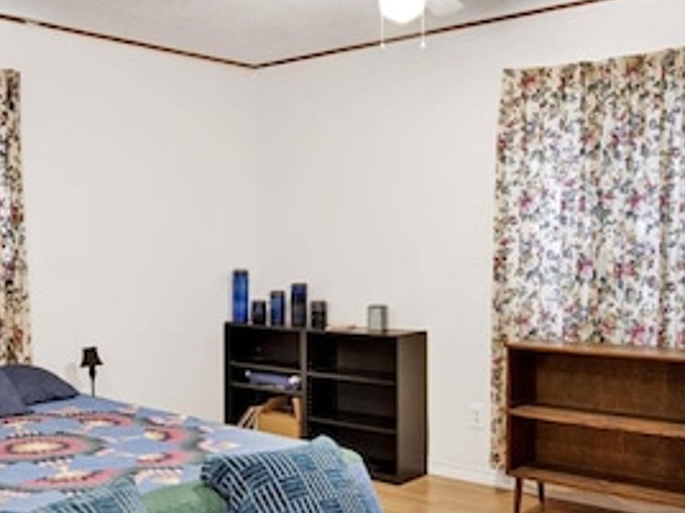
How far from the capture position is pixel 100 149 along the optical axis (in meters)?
5.29

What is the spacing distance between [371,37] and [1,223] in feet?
8.27

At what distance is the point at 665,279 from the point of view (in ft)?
15.2

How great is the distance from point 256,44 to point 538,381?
8.78 feet

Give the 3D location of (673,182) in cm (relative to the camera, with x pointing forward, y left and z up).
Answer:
(460, -159, 36)

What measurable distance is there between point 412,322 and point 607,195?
141 cm

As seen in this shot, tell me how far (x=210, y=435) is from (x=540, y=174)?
2403mm

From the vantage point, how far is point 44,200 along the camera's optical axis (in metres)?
4.95

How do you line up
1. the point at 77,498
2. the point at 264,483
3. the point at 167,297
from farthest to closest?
the point at 167,297
the point at 264,483
the point at 77,498

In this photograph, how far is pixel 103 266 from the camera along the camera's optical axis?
5308 mm

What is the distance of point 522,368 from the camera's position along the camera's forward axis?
493cm

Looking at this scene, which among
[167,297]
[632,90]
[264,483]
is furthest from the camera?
[167,297]

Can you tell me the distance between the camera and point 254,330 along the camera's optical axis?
606 cm

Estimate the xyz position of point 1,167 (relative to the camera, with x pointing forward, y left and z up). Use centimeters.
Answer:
(464, 185, 48)

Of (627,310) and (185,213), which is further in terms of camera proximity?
(185,213)

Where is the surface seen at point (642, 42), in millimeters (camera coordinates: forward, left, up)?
(4741, -1493, 1089)

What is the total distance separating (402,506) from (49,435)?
2.04 meters

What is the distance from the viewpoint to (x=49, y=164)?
4.98m

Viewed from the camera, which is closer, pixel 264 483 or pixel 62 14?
pixel 264 483

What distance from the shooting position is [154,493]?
271cm

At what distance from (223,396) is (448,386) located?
1.60 metres

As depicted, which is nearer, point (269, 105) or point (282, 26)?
point (282, 26)

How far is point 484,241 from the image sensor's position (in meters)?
5.26
